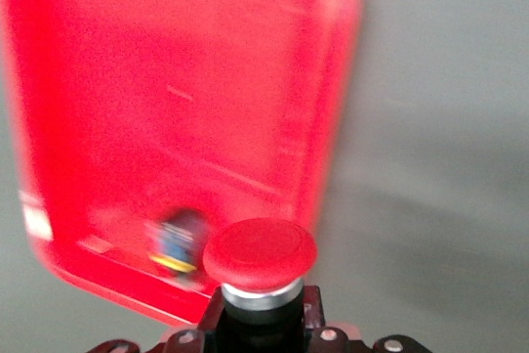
width across the red-capped button: 4 cm.
the red-capped button vs the red tray nearer: The red-capped button.
straight-line distance the red tray at 177,69 to the red-capped button at 262,254: 22 cm.
